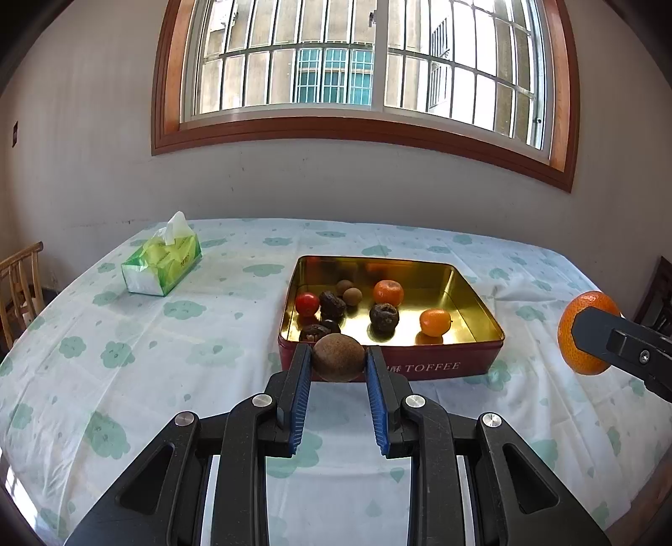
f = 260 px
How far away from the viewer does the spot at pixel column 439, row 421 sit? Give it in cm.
It's roughly 6.7 cm from the lens.
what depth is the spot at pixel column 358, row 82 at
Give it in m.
Somewhere near 0.717 m.
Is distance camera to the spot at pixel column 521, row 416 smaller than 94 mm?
no
